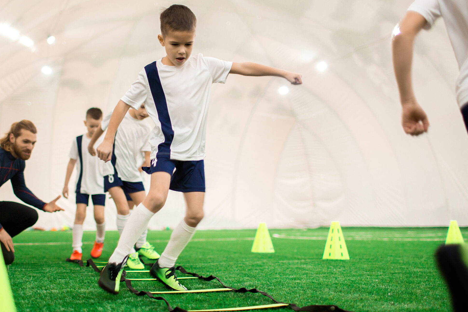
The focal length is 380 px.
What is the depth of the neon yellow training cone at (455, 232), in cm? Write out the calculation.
Edges: (454, 220), (454, 243)
True span: about 35.1 cm
Apparent span = 243 - 220 = 23 px
Depth = focal length * true span / apparent span = 380 * 35.1 / 23 = 579.9 cm
